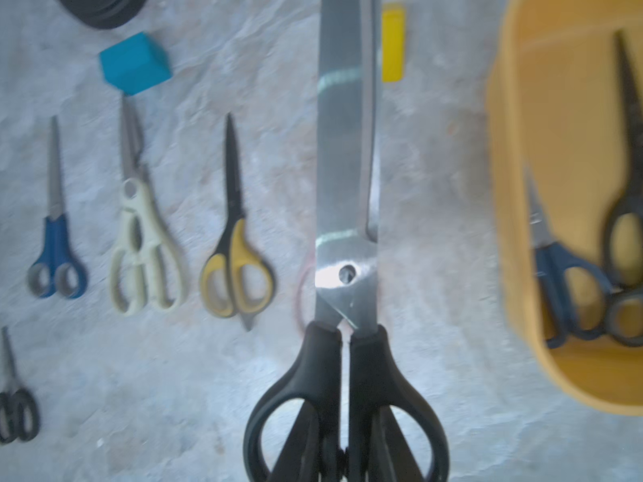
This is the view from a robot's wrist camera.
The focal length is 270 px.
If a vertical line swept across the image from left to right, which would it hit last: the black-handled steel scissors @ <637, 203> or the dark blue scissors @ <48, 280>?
the black-handled steel scissors
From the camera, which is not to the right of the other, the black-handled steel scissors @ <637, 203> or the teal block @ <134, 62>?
the teal block
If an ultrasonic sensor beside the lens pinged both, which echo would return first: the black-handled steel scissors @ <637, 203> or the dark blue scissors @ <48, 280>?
the black-handled steel scissors
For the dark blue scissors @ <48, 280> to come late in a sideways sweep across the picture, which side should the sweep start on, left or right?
right
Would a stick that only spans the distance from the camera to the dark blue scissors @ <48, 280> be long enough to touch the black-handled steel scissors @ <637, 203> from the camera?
yes
